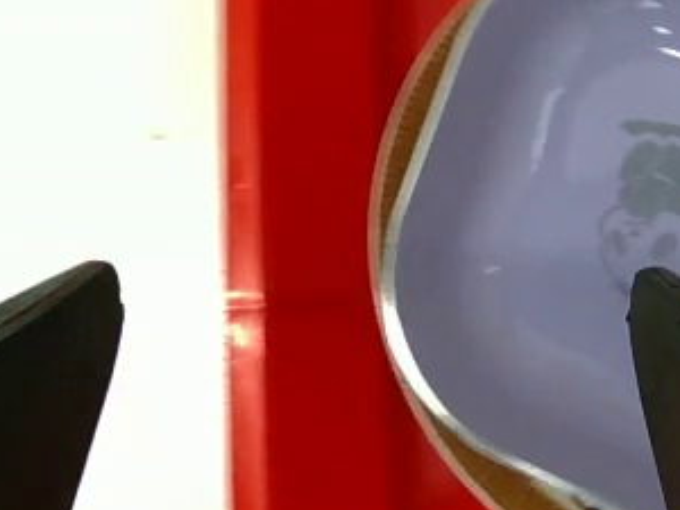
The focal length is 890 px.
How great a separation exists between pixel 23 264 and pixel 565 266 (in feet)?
0.771

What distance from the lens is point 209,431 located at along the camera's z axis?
0.345 m

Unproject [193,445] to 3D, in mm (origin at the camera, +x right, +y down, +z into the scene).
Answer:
(-54, 71, 347)

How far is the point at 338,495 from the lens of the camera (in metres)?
0.284

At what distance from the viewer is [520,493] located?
25.8 centimetres

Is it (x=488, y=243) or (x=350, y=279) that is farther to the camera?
(x=350, y=279)

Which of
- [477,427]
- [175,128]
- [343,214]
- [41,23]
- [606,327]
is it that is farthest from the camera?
[41,23]

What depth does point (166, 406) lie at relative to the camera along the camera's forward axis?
0.352 meters

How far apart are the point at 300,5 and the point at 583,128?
96 millimetres

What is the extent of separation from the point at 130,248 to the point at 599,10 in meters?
0.208

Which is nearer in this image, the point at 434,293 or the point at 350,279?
the point at 434,293

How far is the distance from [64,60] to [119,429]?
0.504 feet

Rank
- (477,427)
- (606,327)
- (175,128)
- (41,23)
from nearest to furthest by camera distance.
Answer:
(477,427), (606,327), (175,128), (41,23)

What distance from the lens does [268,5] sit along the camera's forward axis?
0.260m

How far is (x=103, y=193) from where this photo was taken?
1.206 feet

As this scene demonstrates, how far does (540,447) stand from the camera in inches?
8.97

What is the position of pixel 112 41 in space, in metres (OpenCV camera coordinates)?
(-0.094, -0.089, 0.369)

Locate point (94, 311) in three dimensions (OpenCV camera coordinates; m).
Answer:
(-0.038, 0.008, 0.141)

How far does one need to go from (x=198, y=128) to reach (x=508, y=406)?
178mm

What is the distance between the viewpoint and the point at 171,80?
358 mm

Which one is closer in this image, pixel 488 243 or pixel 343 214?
pixel 488 243

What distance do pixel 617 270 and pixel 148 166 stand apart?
195 millimetres

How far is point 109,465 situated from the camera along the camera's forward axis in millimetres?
361
